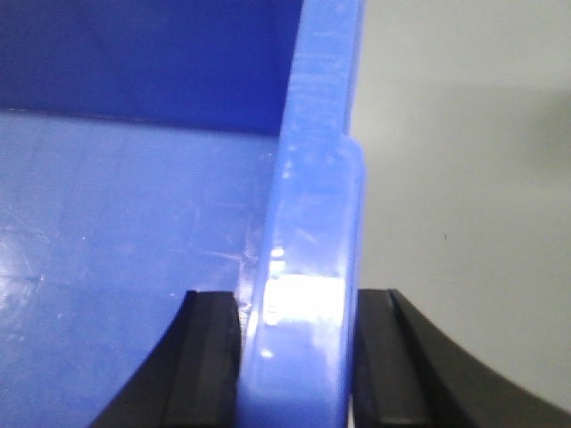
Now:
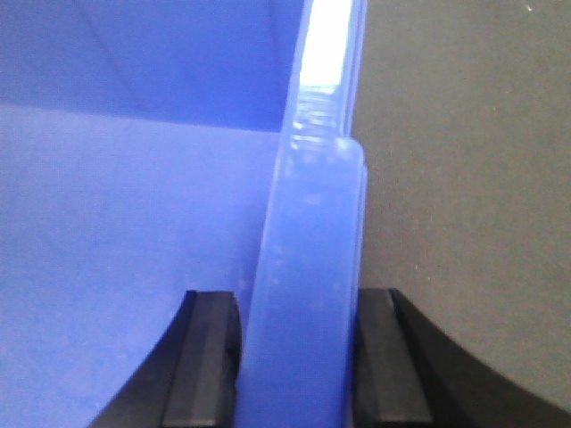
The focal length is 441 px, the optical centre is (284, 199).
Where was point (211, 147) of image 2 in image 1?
[213, 148]
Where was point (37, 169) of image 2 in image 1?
[40, 170]
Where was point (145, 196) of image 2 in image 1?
[147, 197]
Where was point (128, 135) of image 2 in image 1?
[130, 136]
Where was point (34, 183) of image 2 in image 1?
[37, 184]
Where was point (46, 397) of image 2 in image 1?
[50, 396]
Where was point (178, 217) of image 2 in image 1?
[180, 217]
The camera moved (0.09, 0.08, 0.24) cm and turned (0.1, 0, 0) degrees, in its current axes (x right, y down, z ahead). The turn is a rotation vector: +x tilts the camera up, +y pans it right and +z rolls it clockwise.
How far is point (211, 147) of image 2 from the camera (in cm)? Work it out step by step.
Same point in image 1: (213, 148)
Lens distortion: small
Without the rotation = (213, 148) rotated by (-0.1, 0, 0) degrees = (213, 149)
Disparity in x = 213 - 211 = 2 px, too small to triangulate
Depth: about 31.1 cm
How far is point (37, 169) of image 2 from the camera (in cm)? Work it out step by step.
Same point in image 1: (40, 170)
Lens distortion: small
Without the rotation = (40, 170) rotated by (-0.1, 0, 0) degrees = (40, 171)
Disparity in x = 40 - 37 = 3 px, too small to triangulate
Depth: about 30.8 cm
